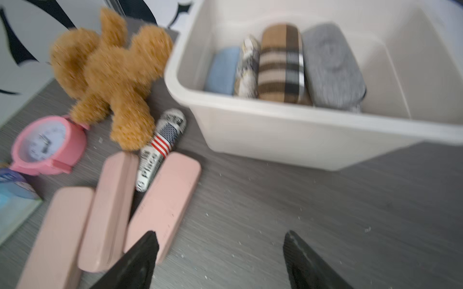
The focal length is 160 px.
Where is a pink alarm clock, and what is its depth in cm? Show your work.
Pixel: (49, 147)
Endpoints: (46, 174), (52, 116)
Apparent size = sqrt((52 - 46)**2 + (174 - 116)**2) = 58 px
Real size ~ 10.9 cm
Depth = focal length * real size / apparent size = 160 * 10.9 / 58 = 30.1 cm
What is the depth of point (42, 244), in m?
0.244
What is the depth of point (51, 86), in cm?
41.3
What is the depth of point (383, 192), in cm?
28.8
